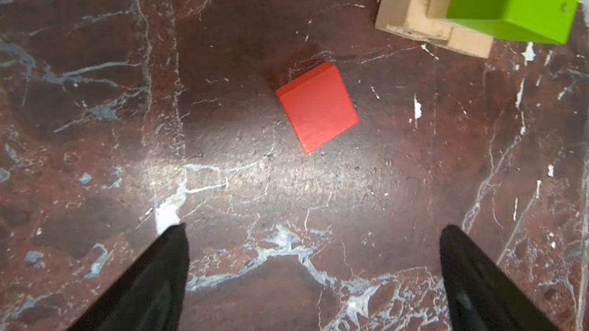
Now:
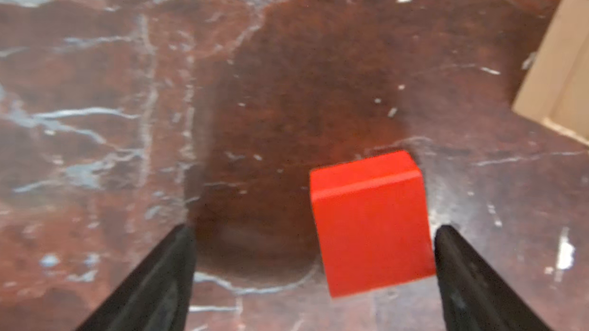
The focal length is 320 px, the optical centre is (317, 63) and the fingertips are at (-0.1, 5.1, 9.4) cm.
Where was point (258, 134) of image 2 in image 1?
[225, 64]
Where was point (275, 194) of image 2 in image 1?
[241, 102]
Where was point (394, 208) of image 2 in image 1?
[325, 92]
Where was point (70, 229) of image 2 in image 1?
[99, 152]
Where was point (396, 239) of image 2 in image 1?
[330, 109]
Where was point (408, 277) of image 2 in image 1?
[340, 130]
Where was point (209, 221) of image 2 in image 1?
[199, 128]
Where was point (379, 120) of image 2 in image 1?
[299, 44]
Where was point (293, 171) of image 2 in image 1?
[250, 85]
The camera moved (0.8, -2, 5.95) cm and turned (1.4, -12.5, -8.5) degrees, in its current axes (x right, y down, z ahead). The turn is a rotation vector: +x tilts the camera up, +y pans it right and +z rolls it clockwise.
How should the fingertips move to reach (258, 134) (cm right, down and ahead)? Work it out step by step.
In image 1: (225, 64)
Lens distortion: small
Corrected for the turn = (225, 64) rotated by (-1.4, 12.5, 8.5) degrees = (297, 64)
Shift in y = 64 - 134 = -70 px
Pixels from centre = 64 - 63 = 1 px
Depth = (focal length × move down - pixels from centre × move ahead) / shift = (320 × (-2) - 1 × 5.95) / (-70) = (-640 - 5.95) / (-70) = -645.95 / (-70) = 9.2 cm
Right of the camera = (x - centre x) × depth / focal length = (258 - 317) × 9.2 / 320 = -1.7 cm
Down from the camera = (y - centre y) × depth / focal length = (134 - 63) × 9.2 / 320 = 2.0 cm
Offset = (right, down, depth) - fingertips = (-1.7, 2.0, 9.2) - (-0.1, 5.1, 9.4) = (-1.6, -3.1, -0.2) cm
Would the fingertips close on that exact spot? no
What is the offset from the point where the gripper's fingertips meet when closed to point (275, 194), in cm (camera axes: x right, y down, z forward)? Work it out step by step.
In image 1: (241, 102)
Lens distortion: small
Corrected for the turn = (241, 102) rotated by (-1.4, 12.5, 8.5) degrees = (307, 102)
Shift in y = 102 - 194 = -92 px
Pixels from centre = 102 - 63 = 39 px
Depth = (focal length × move down - pixels from centre × move ahead) / shift = (320 × (-2) - 39 × 5.95) / (-92) = (-640 - 232.05) / (-92) = -872.05 / (-92) = 9.5 cm
Right of the camera ≈ -1.2 cm
Down from the camera ≈ 3.6 cm
Offset = (right, down, depth) - fingertips = (-1.2, 3.6, 9.5) - (-0.1, 5.1, 9.4) = (-1.1, -1.5, 0.1) cm
Would the fingertips close on that exact spot? maybe
